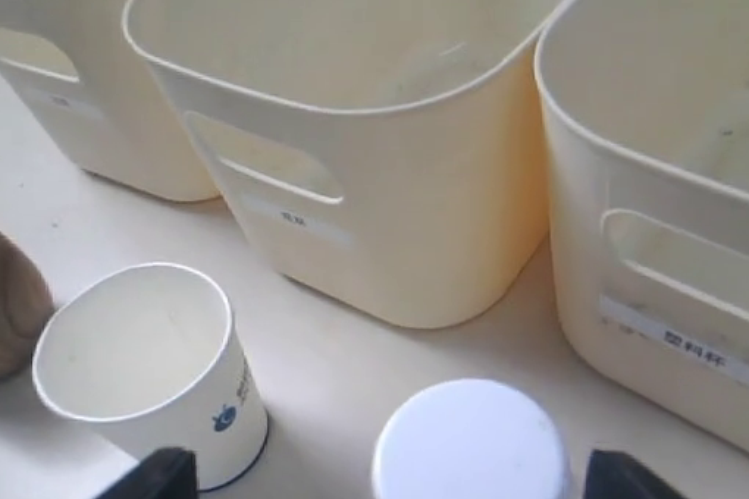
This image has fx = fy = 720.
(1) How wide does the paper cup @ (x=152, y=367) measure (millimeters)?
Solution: 96
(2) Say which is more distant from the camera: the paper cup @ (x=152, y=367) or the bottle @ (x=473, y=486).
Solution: paper cup
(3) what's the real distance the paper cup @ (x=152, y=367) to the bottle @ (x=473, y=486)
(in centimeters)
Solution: 22.6
